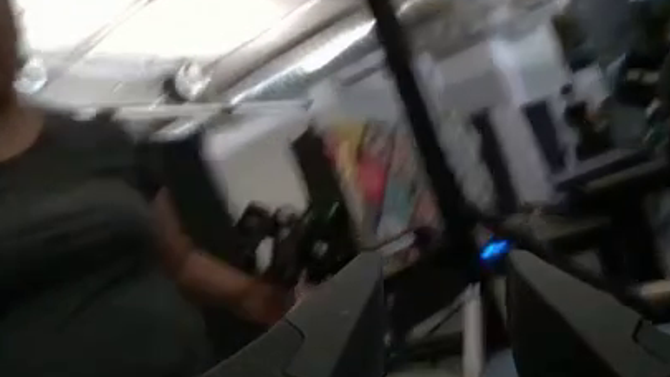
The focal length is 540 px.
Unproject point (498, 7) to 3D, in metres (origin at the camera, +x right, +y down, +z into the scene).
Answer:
(1.582, -1.744, 5.002)

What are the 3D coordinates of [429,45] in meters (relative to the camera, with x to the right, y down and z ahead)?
(0.973, -1.460, 5.390)

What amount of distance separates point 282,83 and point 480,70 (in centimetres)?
199.1

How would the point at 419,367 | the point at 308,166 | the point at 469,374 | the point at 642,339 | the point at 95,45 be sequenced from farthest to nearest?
the point at 95,45
the point at 308,166
the point at 419,367
the point at 469,374
the point at 642,339

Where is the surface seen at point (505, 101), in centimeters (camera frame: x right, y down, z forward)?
(171.9, -87.3, 523.6)

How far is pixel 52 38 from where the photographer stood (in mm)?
4254

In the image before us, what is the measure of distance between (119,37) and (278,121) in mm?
1587

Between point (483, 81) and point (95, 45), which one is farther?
point (483, 81)

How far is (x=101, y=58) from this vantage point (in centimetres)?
474.7

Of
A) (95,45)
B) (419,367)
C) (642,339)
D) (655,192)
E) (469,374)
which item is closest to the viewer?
(642,339)

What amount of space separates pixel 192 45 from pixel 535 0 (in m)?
3.228

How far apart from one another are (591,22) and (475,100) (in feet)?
13.487

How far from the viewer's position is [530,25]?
202.08 inches

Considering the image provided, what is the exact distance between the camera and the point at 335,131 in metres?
3.902

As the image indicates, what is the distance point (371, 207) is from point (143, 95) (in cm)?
247.9

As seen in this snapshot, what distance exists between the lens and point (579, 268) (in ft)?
2.352

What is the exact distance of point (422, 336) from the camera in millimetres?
904

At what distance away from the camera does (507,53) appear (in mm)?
5208

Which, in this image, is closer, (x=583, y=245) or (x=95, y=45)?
(x=583, y=245)

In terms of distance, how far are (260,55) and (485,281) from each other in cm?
487.9

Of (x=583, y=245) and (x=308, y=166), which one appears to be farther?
(x=308, y=166)

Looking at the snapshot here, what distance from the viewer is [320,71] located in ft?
17.813

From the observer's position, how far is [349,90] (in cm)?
543.2
